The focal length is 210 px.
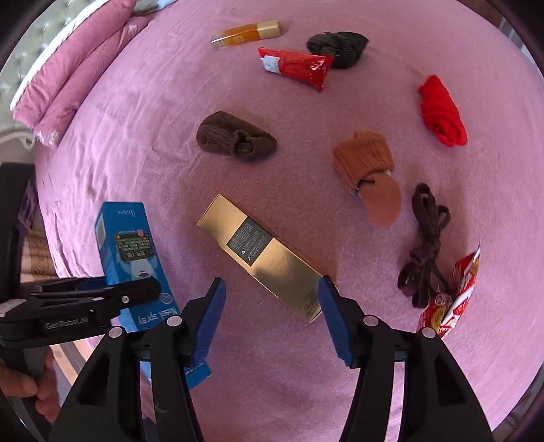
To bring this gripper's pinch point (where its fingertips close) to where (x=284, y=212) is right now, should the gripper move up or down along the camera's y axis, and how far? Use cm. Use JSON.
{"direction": "up", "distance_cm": 5.1}

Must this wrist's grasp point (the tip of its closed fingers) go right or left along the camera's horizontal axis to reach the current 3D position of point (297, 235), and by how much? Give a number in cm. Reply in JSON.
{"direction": "right", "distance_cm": 2.3}

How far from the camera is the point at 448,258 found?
150mm

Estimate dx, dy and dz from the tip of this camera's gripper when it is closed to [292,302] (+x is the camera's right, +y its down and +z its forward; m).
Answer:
(0.015, 0.020, 0.021)

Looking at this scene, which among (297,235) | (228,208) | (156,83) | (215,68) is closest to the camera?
(228,208)

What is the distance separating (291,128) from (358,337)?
0.204m

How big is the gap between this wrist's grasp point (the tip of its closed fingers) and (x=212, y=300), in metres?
0.046

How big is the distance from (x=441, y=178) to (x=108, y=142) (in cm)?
54.7

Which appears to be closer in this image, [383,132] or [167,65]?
[383,132]

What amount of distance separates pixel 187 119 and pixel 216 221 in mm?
177

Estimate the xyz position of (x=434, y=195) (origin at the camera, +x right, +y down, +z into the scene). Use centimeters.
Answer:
(16.5, -3.3, 16.1)

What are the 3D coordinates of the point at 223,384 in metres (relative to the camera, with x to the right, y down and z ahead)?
(-0.054, 0.178, 0.185)

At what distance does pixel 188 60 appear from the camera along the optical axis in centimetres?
27.9

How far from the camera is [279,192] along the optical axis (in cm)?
19.9

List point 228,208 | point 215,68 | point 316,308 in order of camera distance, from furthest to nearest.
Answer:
point 215,68, point 228,208, point 316,308

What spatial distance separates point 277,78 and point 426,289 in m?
0.289

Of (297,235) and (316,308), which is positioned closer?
(316,308)

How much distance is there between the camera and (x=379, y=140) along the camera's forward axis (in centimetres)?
14.9

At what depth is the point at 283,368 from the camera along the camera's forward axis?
0.175m

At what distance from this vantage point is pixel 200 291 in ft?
0.675

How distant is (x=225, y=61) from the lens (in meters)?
0.250

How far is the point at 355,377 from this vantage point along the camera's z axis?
156 mm

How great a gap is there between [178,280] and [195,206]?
0.281ft

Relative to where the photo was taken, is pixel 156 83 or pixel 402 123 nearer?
pixel 402 123

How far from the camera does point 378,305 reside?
0.536 feet

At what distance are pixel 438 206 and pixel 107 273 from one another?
0.984ft

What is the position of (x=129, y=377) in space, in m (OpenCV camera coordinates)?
(-0.049, 0.052, 0.045)
